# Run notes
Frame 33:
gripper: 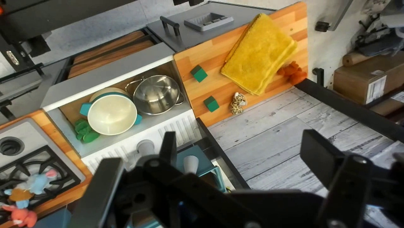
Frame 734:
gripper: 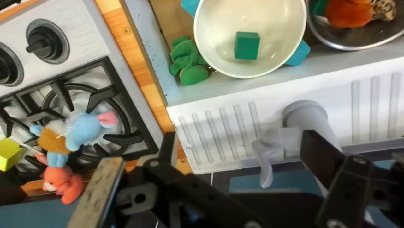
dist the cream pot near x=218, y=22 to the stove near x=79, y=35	16.9 cm.
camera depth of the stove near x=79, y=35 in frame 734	25.0 cm.
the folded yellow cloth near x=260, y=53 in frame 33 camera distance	61.9 cm.
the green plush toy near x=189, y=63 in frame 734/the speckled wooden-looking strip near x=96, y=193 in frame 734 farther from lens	The green plush toy.
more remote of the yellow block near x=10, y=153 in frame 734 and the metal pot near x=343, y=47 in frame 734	The yellow block.
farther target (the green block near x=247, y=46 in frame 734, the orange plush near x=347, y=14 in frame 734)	The green block.
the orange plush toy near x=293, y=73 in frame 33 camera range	67.8 cm.
